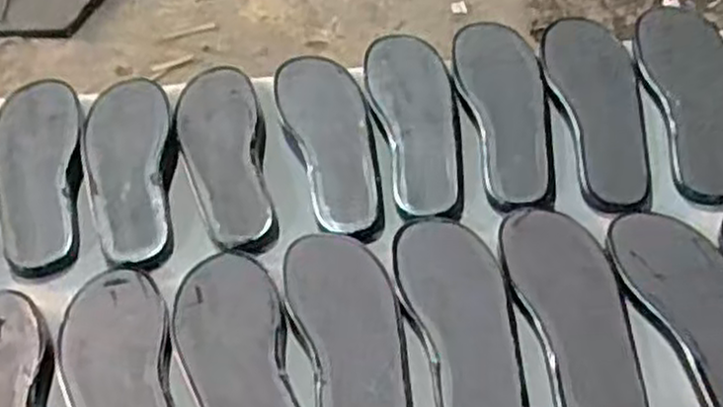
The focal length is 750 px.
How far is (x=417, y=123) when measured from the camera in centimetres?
83.2

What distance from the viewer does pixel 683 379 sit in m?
0.637

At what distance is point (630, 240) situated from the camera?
0.739 m

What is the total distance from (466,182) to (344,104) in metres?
0.158

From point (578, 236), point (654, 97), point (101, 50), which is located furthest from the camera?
point (101, 50)

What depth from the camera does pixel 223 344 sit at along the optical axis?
66.5cm

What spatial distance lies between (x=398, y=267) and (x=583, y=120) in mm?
276

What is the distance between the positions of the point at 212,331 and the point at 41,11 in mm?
645

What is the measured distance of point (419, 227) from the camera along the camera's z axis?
746 millimetres

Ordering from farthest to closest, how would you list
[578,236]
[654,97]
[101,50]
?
[101,50] → [654,97] → [578,236]

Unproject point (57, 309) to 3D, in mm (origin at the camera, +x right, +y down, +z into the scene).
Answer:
(-289, 101, 716)

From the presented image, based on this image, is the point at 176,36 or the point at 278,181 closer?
the point at 278,181

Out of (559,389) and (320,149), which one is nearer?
(559,389)

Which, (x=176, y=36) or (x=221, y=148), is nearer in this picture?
(x=221, y=148)

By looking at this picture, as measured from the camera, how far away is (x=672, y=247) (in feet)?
2.398

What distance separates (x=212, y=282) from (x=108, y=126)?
24.5 cm

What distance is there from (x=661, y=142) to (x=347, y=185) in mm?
343

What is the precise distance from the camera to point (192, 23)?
1073mm

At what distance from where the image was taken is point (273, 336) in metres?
0.671

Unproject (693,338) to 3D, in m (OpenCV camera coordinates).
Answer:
(0.290, 0.118, 0.657)

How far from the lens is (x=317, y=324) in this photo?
677 mm

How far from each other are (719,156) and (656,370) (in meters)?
0.266

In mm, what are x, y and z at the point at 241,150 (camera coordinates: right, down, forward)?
(-131, -58, 824)
